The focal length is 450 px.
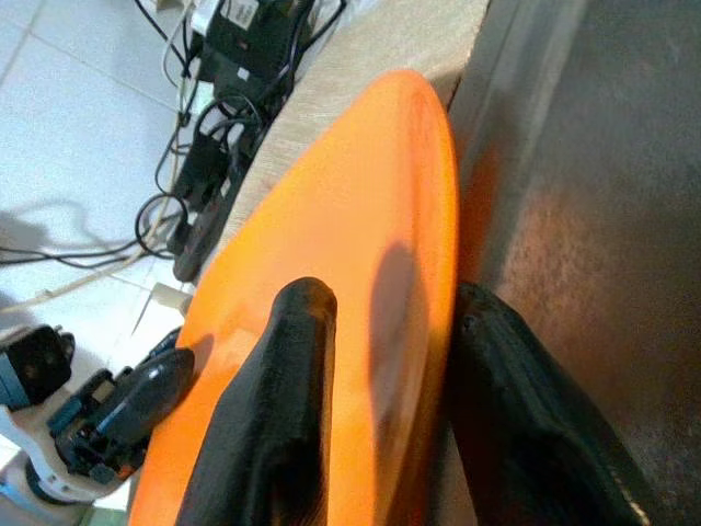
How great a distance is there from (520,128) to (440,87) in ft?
0.187

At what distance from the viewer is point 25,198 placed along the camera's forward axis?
65.3 cm

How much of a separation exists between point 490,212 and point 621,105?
0.056 m

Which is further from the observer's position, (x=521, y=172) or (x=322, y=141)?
(x=322, y=141)

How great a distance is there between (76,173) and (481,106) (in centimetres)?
72.0

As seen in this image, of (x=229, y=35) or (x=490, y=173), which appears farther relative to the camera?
(x=229, y=35)

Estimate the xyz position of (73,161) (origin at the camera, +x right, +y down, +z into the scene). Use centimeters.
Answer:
(-42.4, -14.8, 67.7)

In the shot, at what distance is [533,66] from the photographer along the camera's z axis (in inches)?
4.82

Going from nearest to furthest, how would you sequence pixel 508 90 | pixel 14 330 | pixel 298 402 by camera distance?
pixel 298 402 → pixel 508 90 → pixel 14 330

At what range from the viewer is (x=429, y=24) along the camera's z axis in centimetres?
19.9

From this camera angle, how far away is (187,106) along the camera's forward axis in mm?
612

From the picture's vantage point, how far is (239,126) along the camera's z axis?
540mm

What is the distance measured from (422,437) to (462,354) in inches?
0.62

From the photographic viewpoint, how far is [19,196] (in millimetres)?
650

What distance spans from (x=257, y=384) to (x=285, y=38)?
0.590m

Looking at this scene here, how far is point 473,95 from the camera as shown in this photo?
0.451 ft

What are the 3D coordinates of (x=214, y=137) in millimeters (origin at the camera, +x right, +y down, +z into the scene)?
(-162, -144, 529)

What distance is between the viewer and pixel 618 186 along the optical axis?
121mm

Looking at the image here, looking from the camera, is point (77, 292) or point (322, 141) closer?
point (322, 141)

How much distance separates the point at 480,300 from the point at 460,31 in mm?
131

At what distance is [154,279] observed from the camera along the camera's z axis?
0.709 metres

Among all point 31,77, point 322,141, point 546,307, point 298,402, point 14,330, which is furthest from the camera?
point 31,77

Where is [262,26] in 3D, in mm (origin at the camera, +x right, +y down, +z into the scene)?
(-109, -291, 555)
